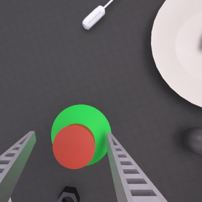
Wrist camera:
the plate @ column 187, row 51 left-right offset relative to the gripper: Right 0.20 m
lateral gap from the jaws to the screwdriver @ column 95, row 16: Right 0.03 m
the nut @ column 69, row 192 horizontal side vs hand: Left
